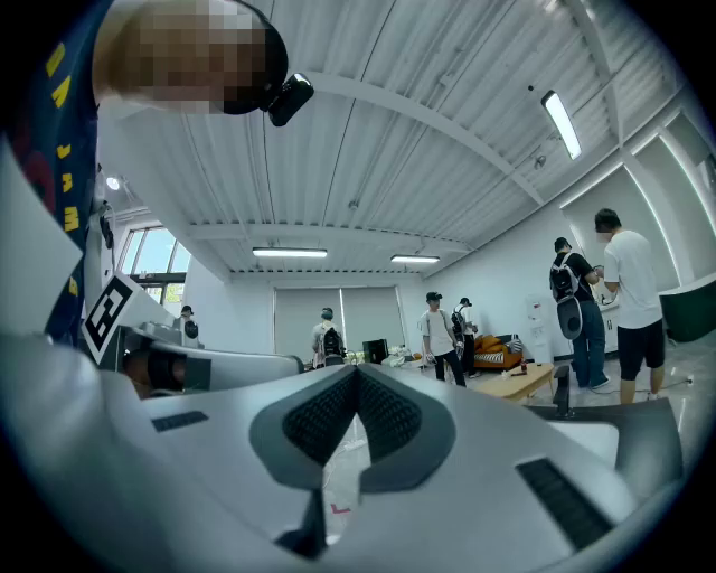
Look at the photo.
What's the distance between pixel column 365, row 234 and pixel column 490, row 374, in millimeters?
3542 mm

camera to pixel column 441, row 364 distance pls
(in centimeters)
219.5 cm

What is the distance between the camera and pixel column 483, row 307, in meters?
3.379 m

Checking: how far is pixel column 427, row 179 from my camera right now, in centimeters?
187.2 cm

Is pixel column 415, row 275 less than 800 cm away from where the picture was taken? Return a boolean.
true

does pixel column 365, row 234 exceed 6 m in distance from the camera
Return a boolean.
false

